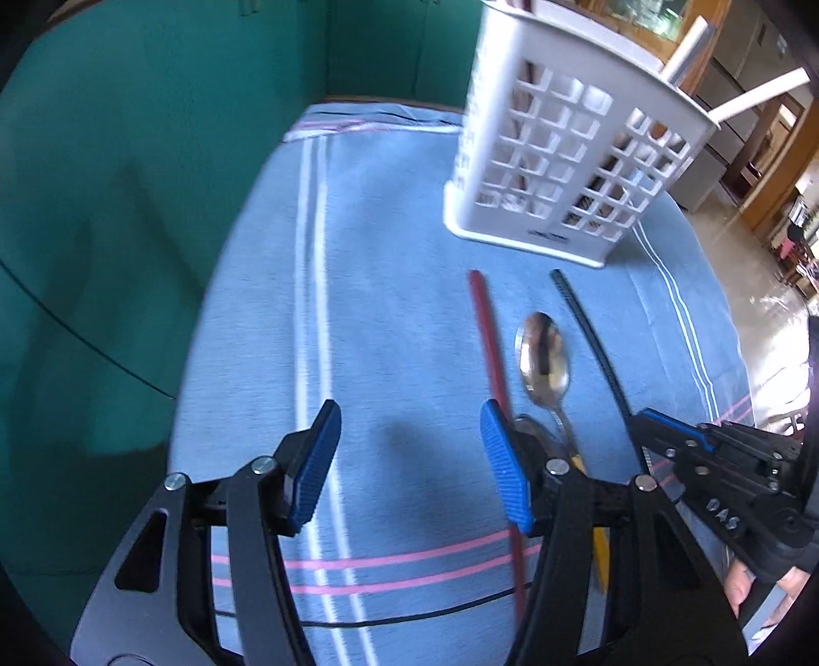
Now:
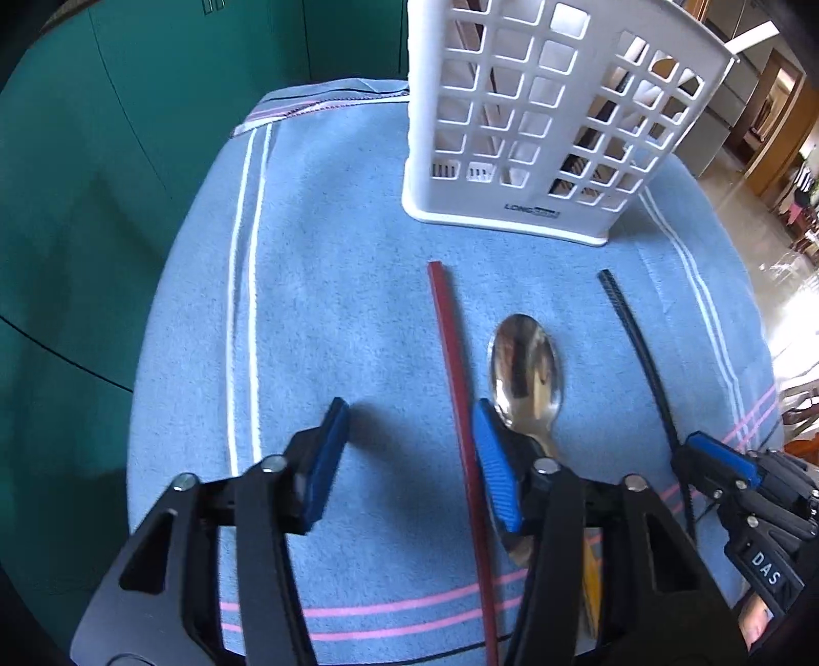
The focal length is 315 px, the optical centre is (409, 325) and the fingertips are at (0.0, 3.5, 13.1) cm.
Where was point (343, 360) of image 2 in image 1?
[403, 340]
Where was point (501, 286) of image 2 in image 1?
[522, 293]
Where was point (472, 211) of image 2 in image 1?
[501, 233]
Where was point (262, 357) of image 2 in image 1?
[334, 333]
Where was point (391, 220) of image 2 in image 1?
[438, 233]
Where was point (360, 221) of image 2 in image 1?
[414, 231]
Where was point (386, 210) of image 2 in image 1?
[434, 225]
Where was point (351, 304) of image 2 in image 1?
[409, 297]
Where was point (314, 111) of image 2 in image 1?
[364, 131]
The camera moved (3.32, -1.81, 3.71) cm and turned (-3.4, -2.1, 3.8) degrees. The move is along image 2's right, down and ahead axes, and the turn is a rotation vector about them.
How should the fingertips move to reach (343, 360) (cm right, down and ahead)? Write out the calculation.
In image 1: (403, 340)
Lens distortion: small
With the camera's turn undone = (403, 340) rotated by (3.4, 2.1, -3.8) degrees = (415, 321)
Disparity in x = 415 - 343 = 72 px
Pixels from centre = 415 - 409 = 6 px
Depth = (focal length * move right - pixels from centre * move ahead) / disparity = (315 * 3.32 - 6 * 3.71) / 72 = (1045.8 - 22.26) / 72 = 1023.54 / 72 = 14.2 cm
Right of the camera = (x - centre x) * depth / focal length = (343 - 409) * 14.2 / 315 = -3.0 cm
Down from the camera = (y - centre y) * depth / focal length = (360 - 325) * 14.2 / 315 = 1.6 cm
Offset = (right, down, depth) - fingertips = (-3.0, 1.6, 14.2) - (0.0, 3.5, 13.1) = (-3.0, -1.9, 1.1) cm
Is that point where the fingertips would close? no
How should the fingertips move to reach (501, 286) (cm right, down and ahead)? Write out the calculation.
In image 1: (522, 293)
Lens distortion: too large to triangulate
Estimated depth ~ 16.1 cm
Right of the camera = (x - centre x) * depth / focal length = (501 - 409) * 16.1 / 315 = 4.7 cm
Down from the camera = (y - centre y) * depth / focal length = (286 - 325) * 16.1 / 315 = -2.0 cm
Offset = (right, down, depth) - fingertips = (4.7, -2.0, 16.1) - (0.0, 3.5, 13.1) = (4.7, -5.5, 3.0) cm
Is that point where the fingertips would close? no
